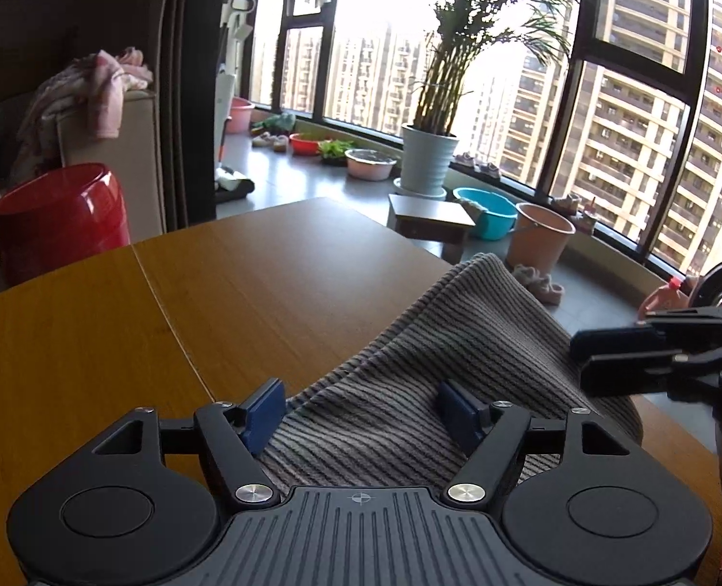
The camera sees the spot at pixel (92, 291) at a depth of 25.3cm.
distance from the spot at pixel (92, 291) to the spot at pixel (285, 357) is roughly 19.2cm
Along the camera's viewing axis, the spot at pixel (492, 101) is 180.1cm out.
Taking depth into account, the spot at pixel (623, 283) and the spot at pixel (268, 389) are 199.4cm apart.
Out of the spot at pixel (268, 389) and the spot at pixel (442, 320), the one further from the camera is the spot at pixel (442, 320).
